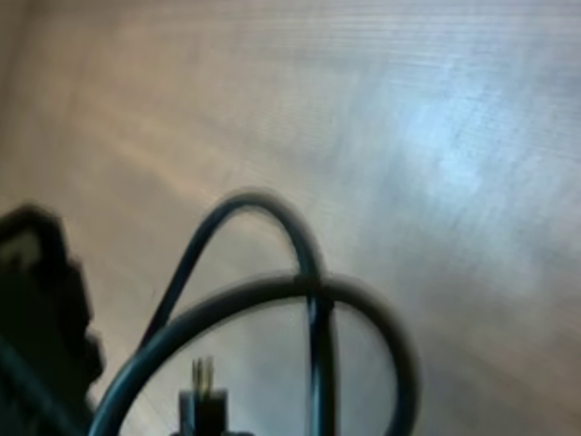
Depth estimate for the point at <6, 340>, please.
13.3 centimetres.

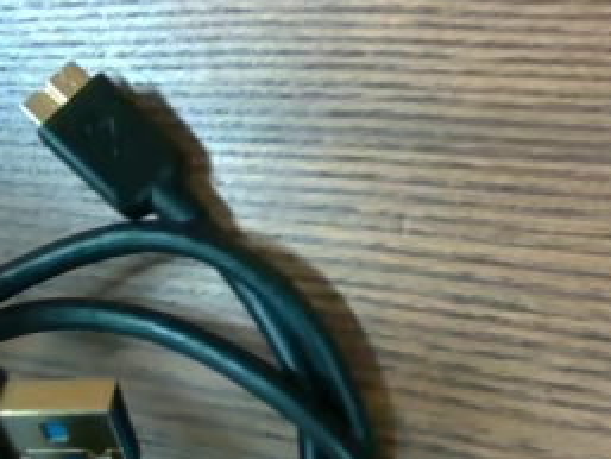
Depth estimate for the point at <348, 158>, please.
12.4 centimetres.

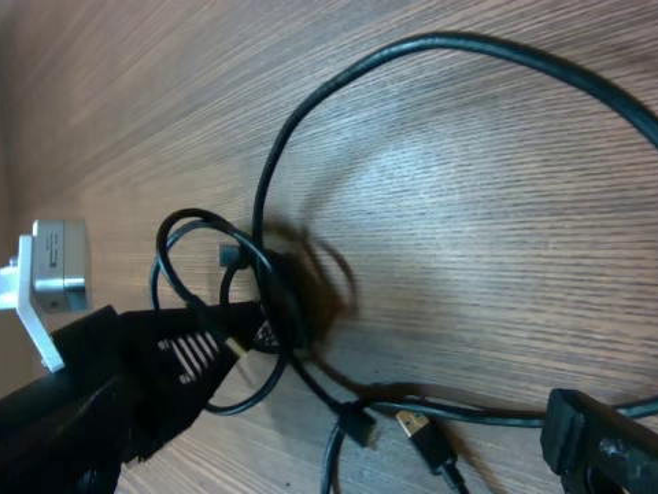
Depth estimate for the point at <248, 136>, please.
28.8 centimetres.

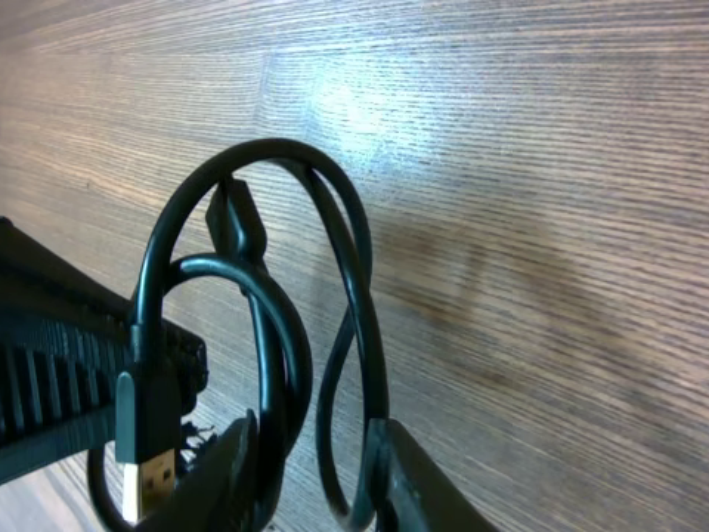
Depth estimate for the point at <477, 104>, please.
18.4 centimetres.

